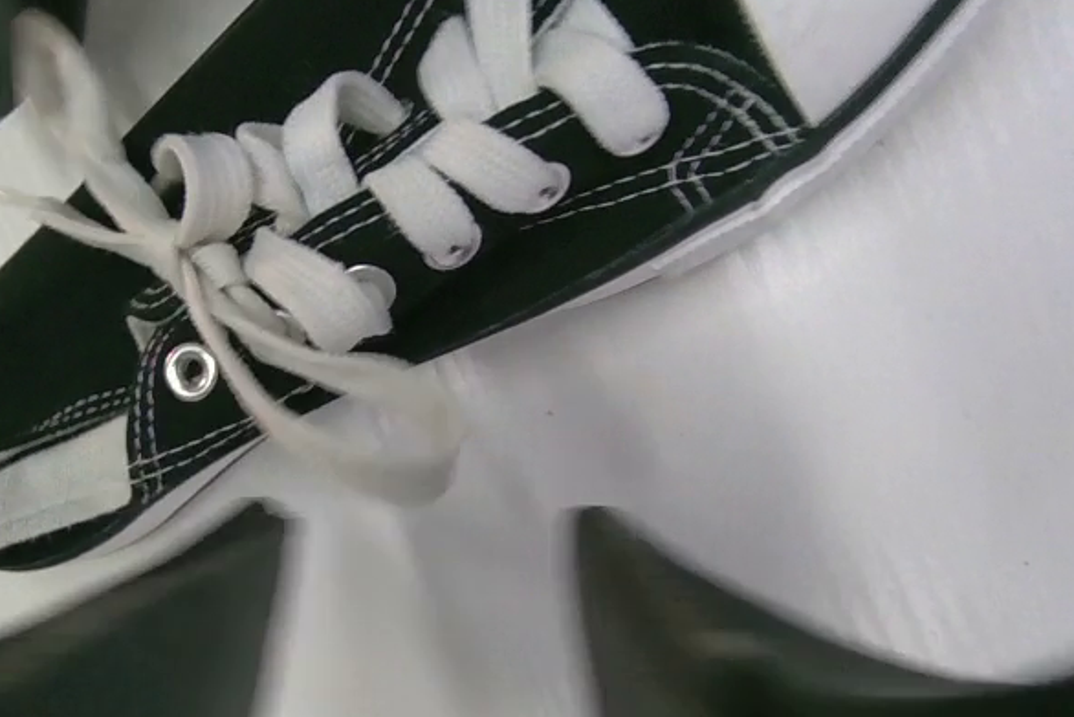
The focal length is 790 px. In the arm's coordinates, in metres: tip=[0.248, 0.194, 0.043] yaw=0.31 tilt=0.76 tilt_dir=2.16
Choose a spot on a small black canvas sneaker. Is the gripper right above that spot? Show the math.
Small black canvas sneaker: at (534, 143)
Going straight down, the gripper lands at: (464, 480)
Gap right in the picture: about 0.021 m
Gap up in the picture: about 0.064 m
Picture right, in the arm's axes = (cos(yaw), sin(yaw)) = (cos(0.31), sin(0.31)) = (0.952, 0.305)
Picture up, in the arm's axes = (-sin(yaw), cos(yaw)) = (-0.305, 0.952)
Move = gap right * picture right + gap up * picture up = 0.021 * (0.952, 0.305) + 0.064 * (-0.305, 0.952) = (0.000, 0.067) m
Target = tip + move = (0.248, 0.194) + (0.000, 0.067) = (0.248, 0.261) m
Length of the move = sqrt(0.000^2 + 0.067^2) = 0.067 m
Lined up (within 0.02 m)? 0.067 >= 0.02, so no
